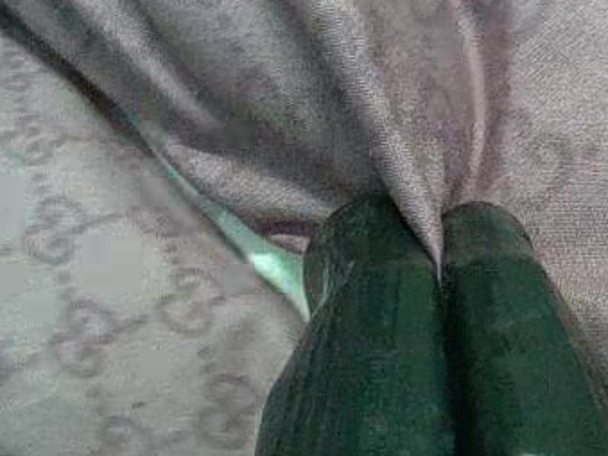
Prompt: Say which is nearer to the lens: point column 0, row 88 or point column 506, row 191.
Response: Point column 506, row 191.

Prompt: how far away is point column 92, row 92 from the camera in this shot
(Unit: m) Roughly is fine.
Response: It's 0.14 meters away.

Prompt: Distance between point column 445, row 385 and point column 506, row 191 please
(Unit: m) Roughly is fine.
Response: Roughly 0.04 meters.

Prompt: How far does the camera sit from point column 445, row 385 (m)? Roughly is fine.
Response: 0.06 meters.

